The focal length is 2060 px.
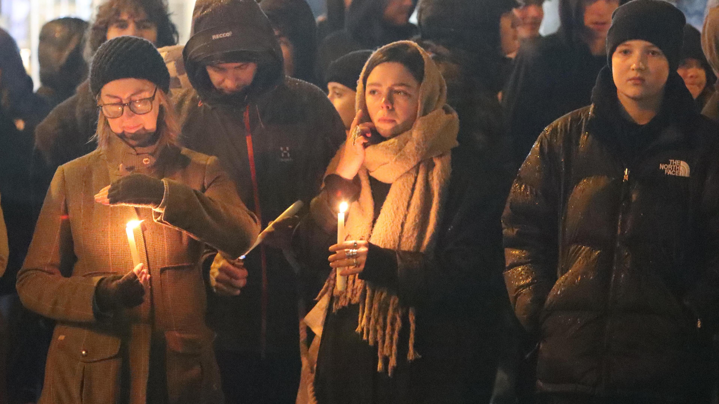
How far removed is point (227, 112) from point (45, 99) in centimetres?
306

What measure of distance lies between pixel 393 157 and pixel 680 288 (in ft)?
4.85

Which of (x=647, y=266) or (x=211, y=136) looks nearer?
(x=647, y=266)

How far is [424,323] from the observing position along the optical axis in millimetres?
8031

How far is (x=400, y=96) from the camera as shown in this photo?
8.09 m

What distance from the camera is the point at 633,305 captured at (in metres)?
6.96

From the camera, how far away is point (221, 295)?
8320 mm

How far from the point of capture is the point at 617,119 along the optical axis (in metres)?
7.13

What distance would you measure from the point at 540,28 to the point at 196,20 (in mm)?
2254

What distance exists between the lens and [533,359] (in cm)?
790

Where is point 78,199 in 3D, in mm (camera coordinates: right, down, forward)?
(-1064, -8, 7805)

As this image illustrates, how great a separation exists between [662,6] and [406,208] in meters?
1.41

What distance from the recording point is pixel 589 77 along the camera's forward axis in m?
9.20

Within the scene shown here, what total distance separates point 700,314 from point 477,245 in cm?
131

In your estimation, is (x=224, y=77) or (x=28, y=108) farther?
(x=28, y=108)

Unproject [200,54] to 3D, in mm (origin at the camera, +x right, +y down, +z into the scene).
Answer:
(-675, -628, 8758)

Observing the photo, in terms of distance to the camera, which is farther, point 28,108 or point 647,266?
point 28,108

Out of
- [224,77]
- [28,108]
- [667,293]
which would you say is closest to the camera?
[667,293]

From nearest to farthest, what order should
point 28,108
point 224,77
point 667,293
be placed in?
1. point 667,293
2. point 224,77
3. point 28,108

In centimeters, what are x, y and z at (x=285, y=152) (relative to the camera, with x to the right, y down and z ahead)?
(-32, -22, 903)

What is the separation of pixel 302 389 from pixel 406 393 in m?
0.84

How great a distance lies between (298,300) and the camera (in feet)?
29.5

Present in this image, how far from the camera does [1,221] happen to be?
8.46 meters
